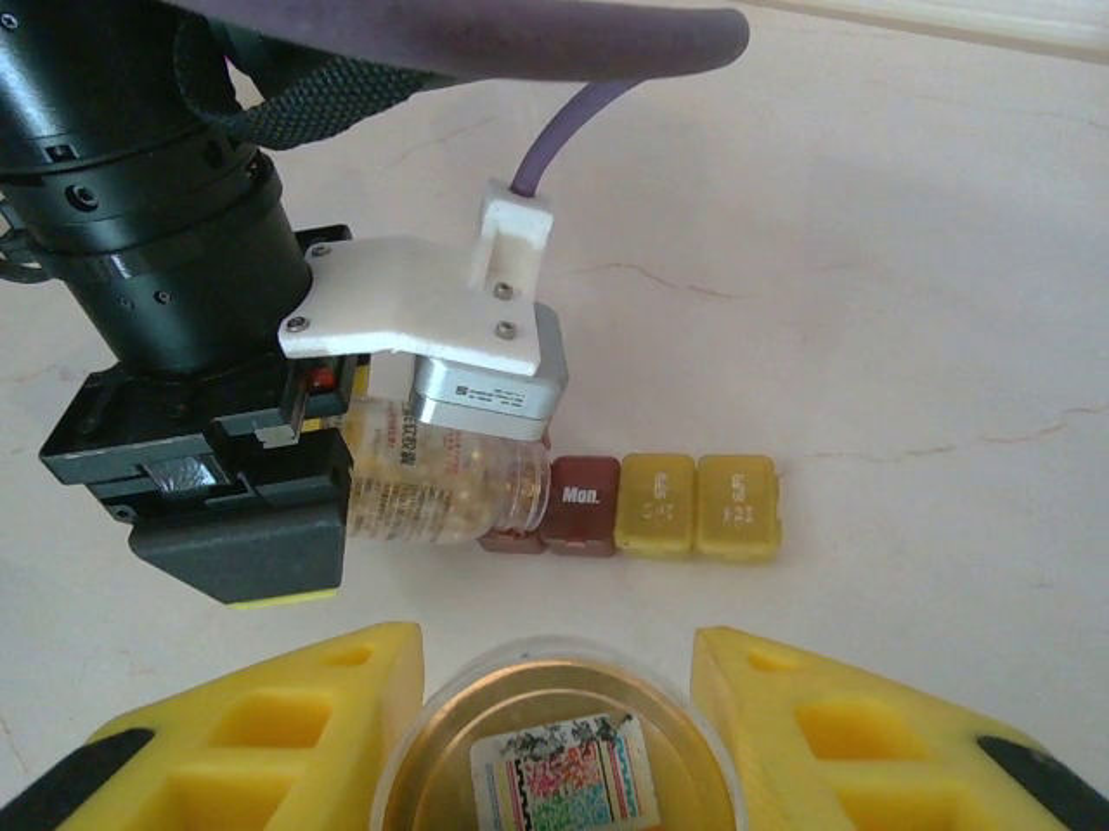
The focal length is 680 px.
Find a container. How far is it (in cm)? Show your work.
Position in the image: (661, 506)
Edge pixels: (654, 454), (654, 556)
Span in pixels = 556 - 454 = 102 px
True span: about 4.0 cm
Depth = focal length * true span / span in pixels = 680 * 4.0 / 102 = 26.7 cm
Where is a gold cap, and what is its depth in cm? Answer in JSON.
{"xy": [555, 766], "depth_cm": 7.3}
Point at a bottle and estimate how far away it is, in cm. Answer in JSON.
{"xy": [454, 487], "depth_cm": 22.7}
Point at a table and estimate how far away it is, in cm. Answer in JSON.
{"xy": [901, 260], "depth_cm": 34.0}
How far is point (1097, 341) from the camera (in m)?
0.288
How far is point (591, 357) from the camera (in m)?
0.341
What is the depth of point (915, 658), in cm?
22.7
